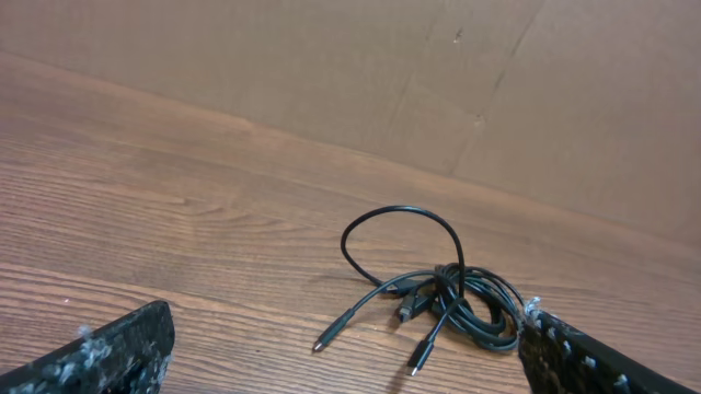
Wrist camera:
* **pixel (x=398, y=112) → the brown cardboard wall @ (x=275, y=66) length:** 209 mm
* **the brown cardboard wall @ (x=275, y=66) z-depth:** 545 mm
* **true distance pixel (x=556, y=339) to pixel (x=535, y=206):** 669 mm
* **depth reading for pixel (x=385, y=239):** 425 mm
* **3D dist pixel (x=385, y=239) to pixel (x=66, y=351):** 371 mm
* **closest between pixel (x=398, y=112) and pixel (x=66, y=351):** pixel (x=66, y=351)
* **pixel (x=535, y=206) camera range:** 674 mm
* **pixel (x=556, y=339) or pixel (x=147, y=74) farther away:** pixel (x=147, y=74)
